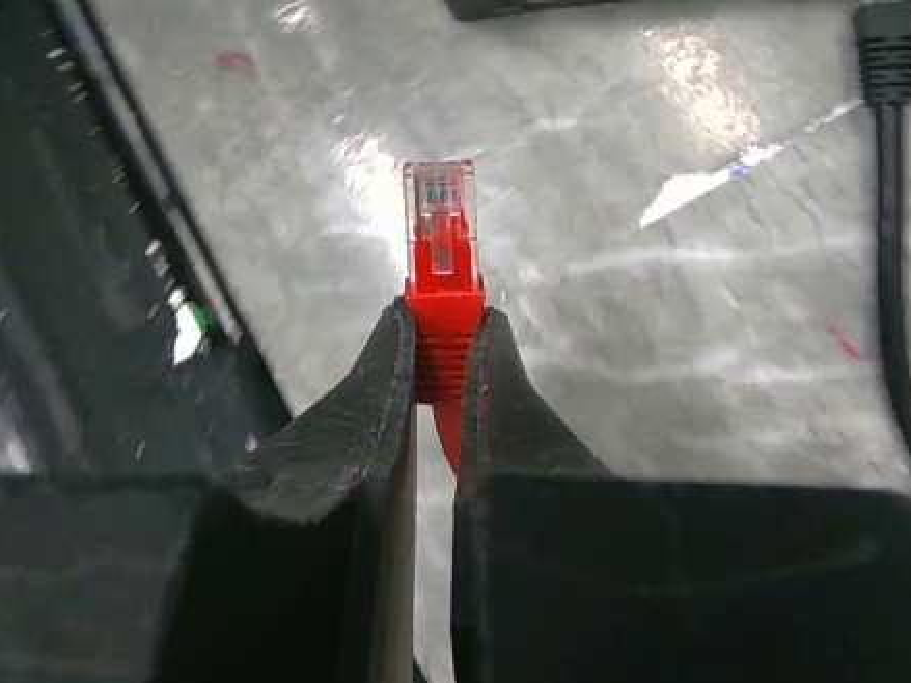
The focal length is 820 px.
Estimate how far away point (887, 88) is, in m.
0.178
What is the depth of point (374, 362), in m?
0.113
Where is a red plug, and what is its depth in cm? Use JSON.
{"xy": [445, 285], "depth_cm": 13.7}
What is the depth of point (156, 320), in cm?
22.4
